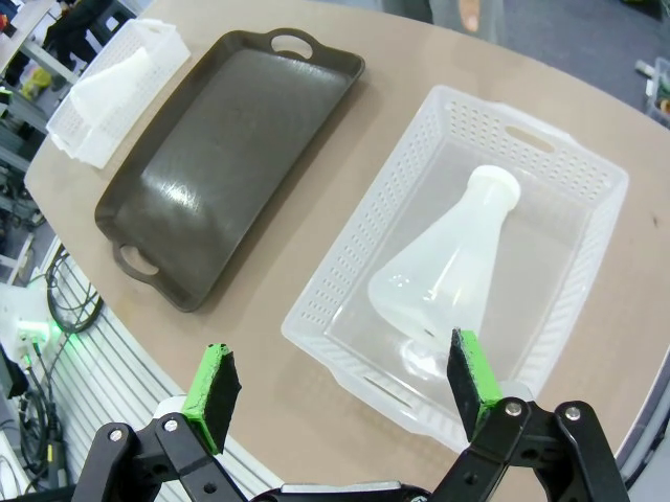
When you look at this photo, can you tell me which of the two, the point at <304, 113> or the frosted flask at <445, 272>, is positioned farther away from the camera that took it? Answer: The point at <304, 113>.
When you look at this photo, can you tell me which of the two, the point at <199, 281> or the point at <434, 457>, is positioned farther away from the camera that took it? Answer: The point at <199, 281>.
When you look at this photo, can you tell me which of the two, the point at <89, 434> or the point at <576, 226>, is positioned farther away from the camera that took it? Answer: The point at <89, 434>.
